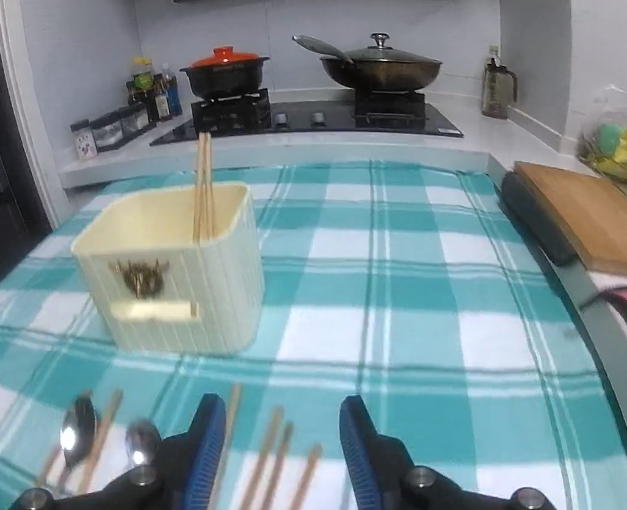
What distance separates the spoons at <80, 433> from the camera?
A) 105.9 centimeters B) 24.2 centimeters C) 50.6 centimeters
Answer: B) 24.2 centimeters
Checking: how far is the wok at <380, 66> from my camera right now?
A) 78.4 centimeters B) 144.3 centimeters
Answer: A) 78.4 centimeters
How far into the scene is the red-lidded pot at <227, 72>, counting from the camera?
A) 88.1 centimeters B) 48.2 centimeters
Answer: A) 88.1 centimeters
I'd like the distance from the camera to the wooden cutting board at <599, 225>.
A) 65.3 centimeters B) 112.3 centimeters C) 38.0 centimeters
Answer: C) 38.0 centimeters
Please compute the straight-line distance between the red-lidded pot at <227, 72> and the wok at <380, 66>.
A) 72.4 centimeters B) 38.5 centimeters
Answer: B) 38.5 centimeters
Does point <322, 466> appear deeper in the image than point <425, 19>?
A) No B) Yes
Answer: A) No
